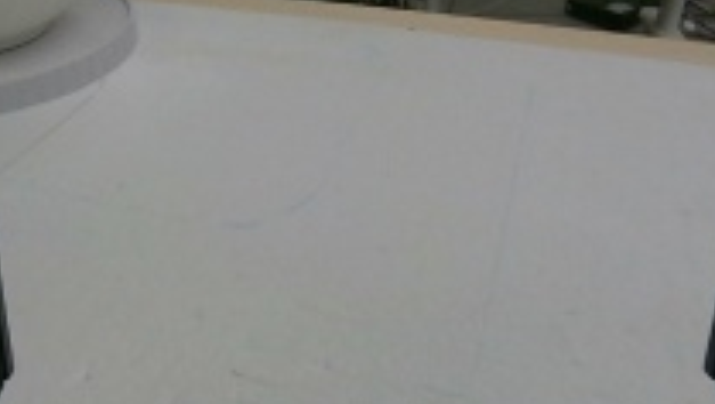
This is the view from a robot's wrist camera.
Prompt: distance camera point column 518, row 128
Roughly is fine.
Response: 33 cm

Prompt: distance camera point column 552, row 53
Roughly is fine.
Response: 40 cm

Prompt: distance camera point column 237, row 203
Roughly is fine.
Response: 28 cm

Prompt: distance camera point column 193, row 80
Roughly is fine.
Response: 37 cm

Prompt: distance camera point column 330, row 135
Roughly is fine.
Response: 33 cm

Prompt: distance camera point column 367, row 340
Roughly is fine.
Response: 22 cm

